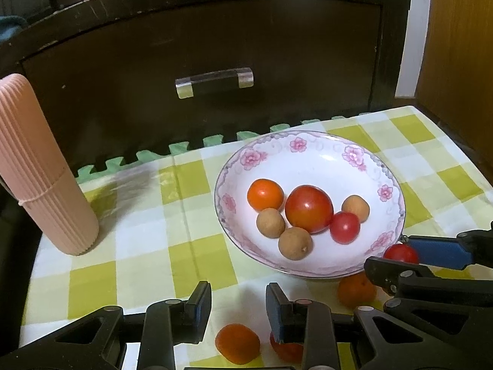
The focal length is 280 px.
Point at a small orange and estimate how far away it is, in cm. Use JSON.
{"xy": [265, 192], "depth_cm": 25.8}
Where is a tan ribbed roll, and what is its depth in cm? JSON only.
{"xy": [10, 126], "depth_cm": 14.4}
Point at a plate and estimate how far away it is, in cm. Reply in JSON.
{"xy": [294, 158], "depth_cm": 31.4}
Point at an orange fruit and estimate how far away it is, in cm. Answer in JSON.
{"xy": [237, 343], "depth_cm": 18.5}
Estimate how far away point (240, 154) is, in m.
0.296
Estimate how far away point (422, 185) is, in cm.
29.2
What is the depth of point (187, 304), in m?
0.113
